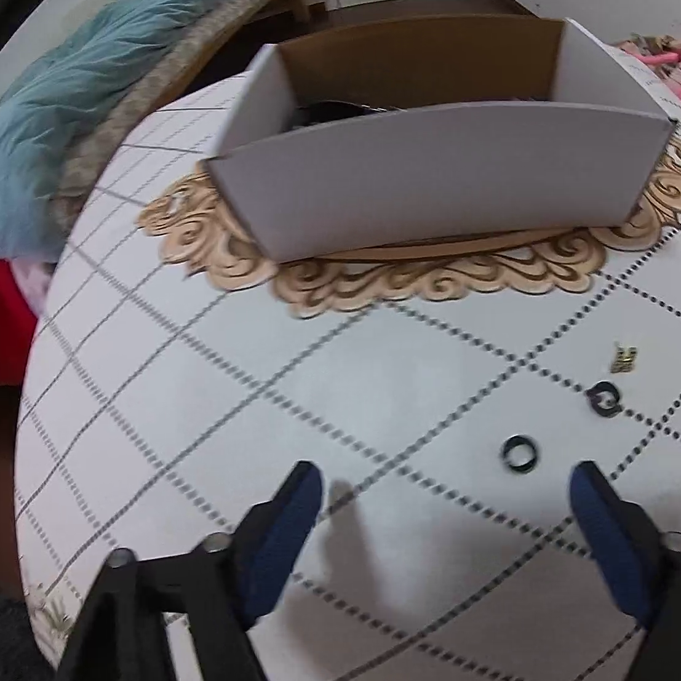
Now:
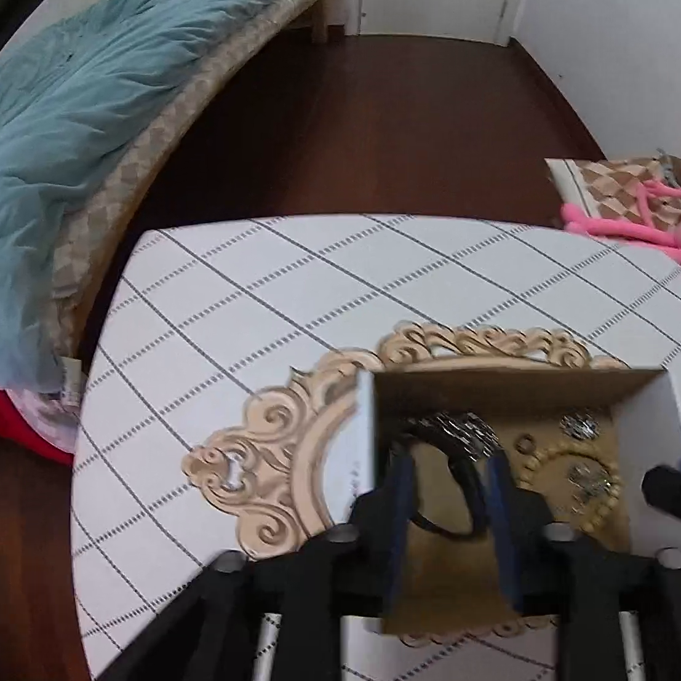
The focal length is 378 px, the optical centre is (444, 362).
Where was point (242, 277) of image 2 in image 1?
[212, 104]
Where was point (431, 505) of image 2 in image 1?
hidden
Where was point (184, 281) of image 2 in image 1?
[167, 124]
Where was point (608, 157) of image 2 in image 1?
hidden
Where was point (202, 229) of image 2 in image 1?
[186, 97]
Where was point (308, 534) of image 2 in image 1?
[221, 222]
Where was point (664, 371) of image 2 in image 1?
[562, 23]
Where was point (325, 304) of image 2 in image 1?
hidden
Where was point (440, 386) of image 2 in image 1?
[337, 54]
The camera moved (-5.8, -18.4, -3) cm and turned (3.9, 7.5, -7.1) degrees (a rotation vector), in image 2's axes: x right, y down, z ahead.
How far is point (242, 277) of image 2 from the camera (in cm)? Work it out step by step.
In image 1: (212, 104)
Lens distortion: too large to triangulate
Depth ≈ 25.7 cm
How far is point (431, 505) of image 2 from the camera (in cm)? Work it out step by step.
In image 1: hidden, so can't triangulate
Depth ≈ 21.2 cm
